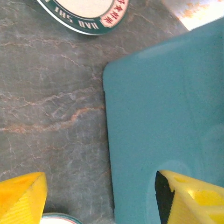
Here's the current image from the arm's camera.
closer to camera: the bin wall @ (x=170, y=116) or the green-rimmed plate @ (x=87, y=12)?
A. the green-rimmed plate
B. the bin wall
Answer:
B.
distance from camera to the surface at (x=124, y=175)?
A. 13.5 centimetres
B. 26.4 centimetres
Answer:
B.
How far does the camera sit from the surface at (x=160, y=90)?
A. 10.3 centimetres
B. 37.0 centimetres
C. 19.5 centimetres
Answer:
C.
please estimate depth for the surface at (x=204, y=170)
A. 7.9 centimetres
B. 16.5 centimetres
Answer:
B.
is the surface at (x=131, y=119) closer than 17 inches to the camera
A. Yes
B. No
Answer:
A.
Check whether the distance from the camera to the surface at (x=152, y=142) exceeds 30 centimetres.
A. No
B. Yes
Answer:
A.
